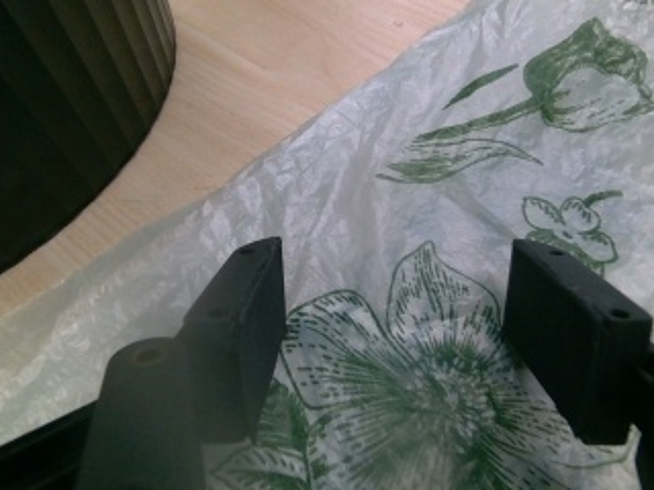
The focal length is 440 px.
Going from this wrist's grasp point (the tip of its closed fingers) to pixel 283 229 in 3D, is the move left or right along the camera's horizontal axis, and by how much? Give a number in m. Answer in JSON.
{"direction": "left", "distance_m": 0.028}

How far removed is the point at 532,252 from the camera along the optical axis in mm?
84

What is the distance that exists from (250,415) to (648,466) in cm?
6.1

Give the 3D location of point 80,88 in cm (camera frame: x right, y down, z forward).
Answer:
(-6.3, -4.1, 11.9)

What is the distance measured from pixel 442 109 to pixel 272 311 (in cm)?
9.4

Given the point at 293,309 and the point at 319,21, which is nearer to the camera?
the point at 293,309

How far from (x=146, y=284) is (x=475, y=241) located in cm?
8.9

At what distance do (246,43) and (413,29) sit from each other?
0.063 m

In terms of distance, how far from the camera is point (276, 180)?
0.133m

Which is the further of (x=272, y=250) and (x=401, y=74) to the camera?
(x=401, y=74)

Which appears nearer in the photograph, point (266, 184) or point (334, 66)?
point (266, 184)

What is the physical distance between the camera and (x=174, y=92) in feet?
0.506

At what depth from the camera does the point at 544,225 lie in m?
0.120

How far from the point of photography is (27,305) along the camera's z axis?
4.65 inches

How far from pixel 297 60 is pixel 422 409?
12.4 cm

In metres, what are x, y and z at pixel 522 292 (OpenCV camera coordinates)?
(0.039, 0.009, 0.085)

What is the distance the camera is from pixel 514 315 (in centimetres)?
9.1

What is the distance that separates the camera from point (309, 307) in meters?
0.113

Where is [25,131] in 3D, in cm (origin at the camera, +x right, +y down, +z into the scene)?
(-7.2, -2.7, 11.1)

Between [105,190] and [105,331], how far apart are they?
0.147 ft

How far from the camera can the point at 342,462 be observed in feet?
0.314

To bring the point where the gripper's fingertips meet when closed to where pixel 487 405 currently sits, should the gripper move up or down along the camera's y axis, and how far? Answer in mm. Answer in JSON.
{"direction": "down", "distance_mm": 29}

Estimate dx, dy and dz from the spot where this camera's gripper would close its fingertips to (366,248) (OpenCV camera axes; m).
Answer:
(-0.005, -0.007, 0.009)

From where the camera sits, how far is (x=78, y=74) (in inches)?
4.59

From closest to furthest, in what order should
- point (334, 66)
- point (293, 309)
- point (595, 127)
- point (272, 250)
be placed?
point (272, 250), point (293, 309), point (595, 127), point (334, 66)

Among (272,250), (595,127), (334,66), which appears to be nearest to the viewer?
(272,250)

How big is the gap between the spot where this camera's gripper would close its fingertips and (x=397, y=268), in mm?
6
